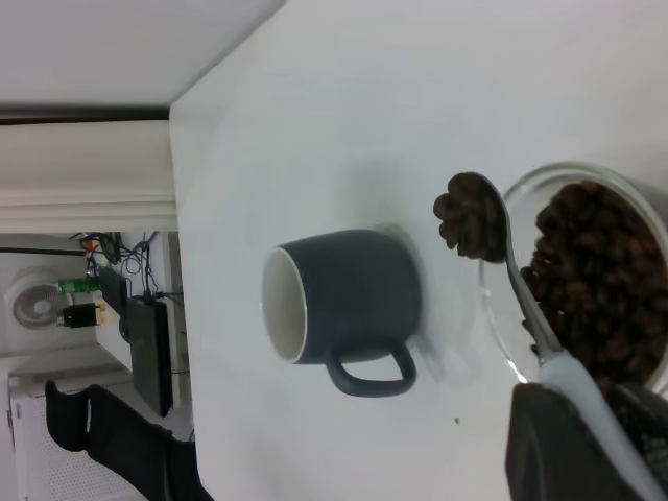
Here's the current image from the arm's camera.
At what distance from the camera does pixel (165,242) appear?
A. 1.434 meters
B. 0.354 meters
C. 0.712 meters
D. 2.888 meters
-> A
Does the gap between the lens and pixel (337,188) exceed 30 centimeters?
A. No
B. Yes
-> B
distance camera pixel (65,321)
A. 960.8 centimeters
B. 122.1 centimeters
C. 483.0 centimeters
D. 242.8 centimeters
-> D
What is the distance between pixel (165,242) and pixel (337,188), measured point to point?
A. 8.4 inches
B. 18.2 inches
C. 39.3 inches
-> C
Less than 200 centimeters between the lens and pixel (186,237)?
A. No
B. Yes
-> B
